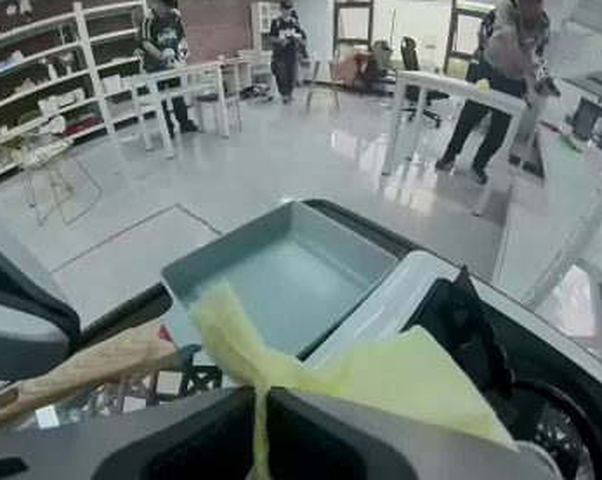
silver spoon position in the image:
Silver spoon not found
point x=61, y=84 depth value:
2.42 metres
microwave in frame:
False
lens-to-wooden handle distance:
0.13 metres
